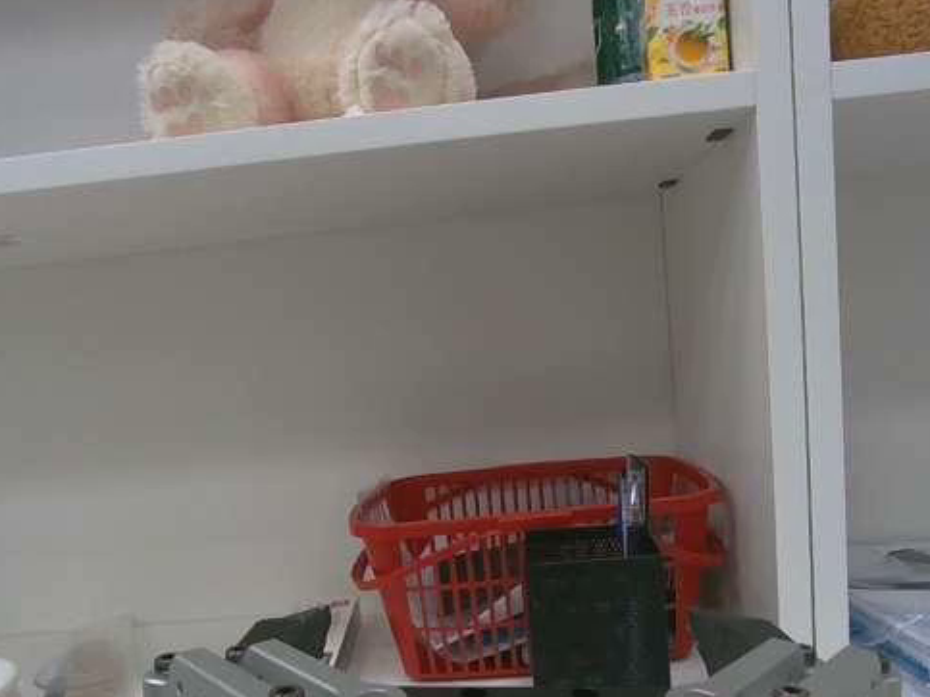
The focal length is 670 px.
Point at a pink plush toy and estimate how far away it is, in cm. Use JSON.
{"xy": [297, 49], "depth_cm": 39.7}
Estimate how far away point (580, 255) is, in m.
0.517
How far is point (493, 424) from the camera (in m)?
0.534
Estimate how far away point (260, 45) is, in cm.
41.5
